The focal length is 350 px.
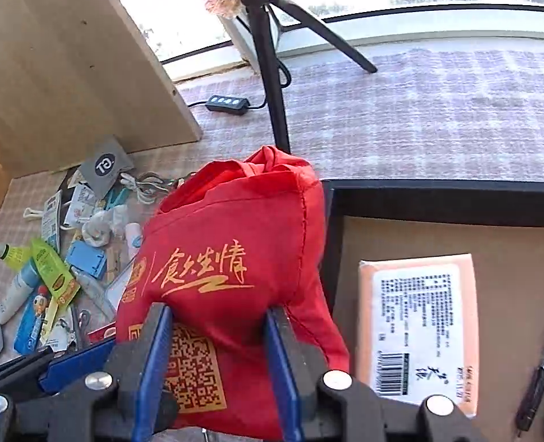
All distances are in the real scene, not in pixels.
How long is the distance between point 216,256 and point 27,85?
1.653 feet

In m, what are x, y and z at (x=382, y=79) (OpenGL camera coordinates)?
(0.134, 0.164, -0.380)

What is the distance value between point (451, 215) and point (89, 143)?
510 millimetres

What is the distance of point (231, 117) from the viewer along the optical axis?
44.6 cm

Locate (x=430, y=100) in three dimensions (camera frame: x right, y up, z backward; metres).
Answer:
(0.177, 0.129, -0.343)

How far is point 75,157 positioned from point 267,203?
54.3cm

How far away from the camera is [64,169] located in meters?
0.563

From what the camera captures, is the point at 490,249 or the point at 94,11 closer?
the point at 490,249

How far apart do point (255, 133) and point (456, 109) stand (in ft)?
0.774

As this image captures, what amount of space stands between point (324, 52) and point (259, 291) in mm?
413

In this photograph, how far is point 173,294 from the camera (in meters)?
0.116

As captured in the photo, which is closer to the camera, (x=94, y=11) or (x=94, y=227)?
(x=94, y=11)

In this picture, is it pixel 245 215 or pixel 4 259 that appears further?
pixel 4 259

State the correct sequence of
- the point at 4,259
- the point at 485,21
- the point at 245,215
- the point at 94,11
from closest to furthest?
the point at 245,215, the point at 94,11, the point at 485,21, the point at 4,259

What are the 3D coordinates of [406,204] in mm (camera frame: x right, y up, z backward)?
(113, 14, -281)

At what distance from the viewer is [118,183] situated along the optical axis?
0.463 meters

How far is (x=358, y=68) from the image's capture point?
15.81 inches

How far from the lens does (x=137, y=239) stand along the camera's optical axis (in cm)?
37.6

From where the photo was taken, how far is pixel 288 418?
0.074 meters

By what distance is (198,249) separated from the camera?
125 mm

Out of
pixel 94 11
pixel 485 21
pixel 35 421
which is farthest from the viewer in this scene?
pixel 485 21

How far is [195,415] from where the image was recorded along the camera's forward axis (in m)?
0.114

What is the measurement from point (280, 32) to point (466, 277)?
40.1 cm
